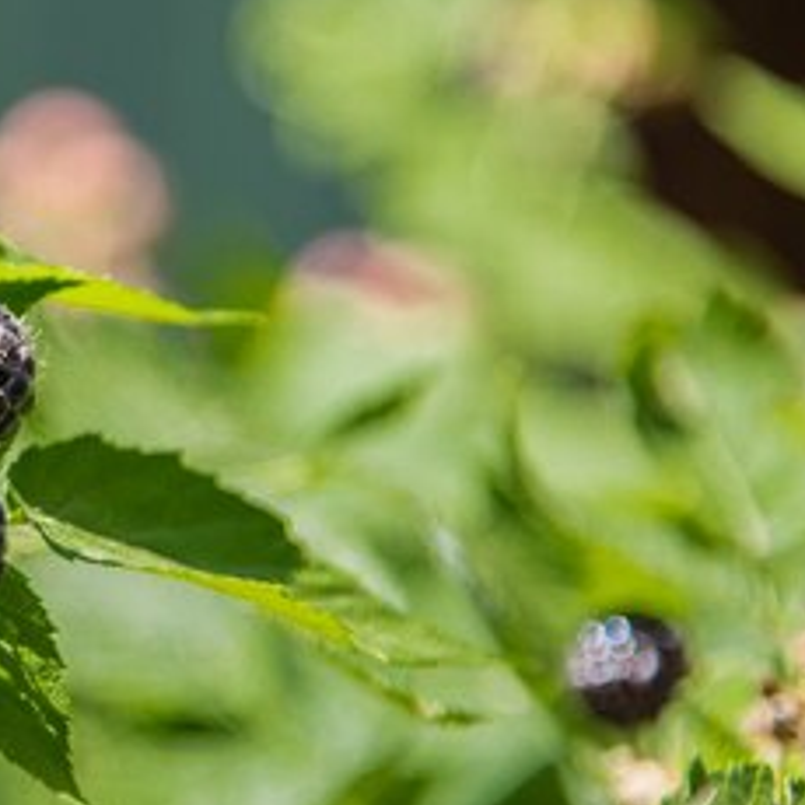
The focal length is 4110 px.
the green leaf near (x=222, y=558) depth estimate ... 13 inches.
point (x=344, y=754) observed depth ... 16 inches.
point (x=775, y=799) depth (from camera) ... 13 inches.
point (x=740, y=530) camera distance ... 15 inches.
dist the green leaf near (x=222, y=558) to point (x=743, y=628) ... 3 inches.
point (x=743, y=628) depth value ... 15 inches.
